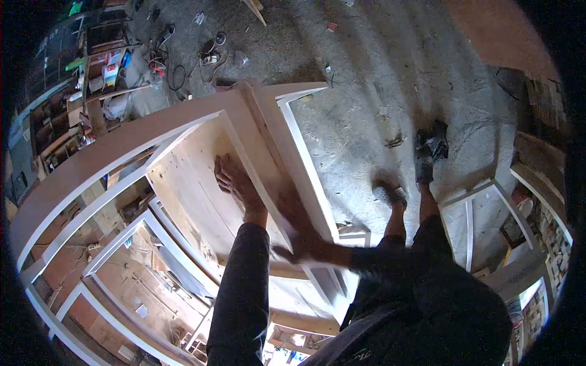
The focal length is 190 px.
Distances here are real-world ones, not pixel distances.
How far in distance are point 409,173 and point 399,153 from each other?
0.15 m

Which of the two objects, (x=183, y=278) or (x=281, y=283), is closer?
(x=281, y=283)

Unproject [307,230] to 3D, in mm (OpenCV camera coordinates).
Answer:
(32, 101, 397)

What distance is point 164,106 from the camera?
5.115 ft

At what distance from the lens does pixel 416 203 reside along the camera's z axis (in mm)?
1071

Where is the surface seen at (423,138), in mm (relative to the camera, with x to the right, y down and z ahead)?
(749, -262, 864)

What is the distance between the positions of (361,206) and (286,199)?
1.04 metres

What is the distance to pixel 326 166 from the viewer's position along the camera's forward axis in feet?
4.04

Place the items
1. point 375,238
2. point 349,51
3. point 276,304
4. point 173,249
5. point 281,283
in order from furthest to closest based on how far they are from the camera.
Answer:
1. point 375,238
2. point 173,249
3. point 276,304
4. point 349,51
5. point 281,283

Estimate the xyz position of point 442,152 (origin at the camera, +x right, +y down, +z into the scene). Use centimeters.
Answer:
(89.5, -18.7, 84.6)

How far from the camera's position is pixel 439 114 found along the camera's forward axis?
2.585ft

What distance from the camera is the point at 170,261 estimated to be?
125.9cm

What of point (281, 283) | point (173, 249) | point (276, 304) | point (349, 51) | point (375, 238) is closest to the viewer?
point (281, 283)

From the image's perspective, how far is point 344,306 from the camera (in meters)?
0.59

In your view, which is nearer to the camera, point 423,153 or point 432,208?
point 432,208

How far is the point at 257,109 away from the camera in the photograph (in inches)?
13.71

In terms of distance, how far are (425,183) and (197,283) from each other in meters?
1.82

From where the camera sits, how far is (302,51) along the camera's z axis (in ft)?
2.97

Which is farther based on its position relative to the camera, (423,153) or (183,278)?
(183,278)

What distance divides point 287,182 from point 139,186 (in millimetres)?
2609

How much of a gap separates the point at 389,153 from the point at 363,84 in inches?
17.18

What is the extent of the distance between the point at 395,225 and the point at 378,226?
39.2cm

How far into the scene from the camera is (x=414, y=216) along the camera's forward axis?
112.1cm
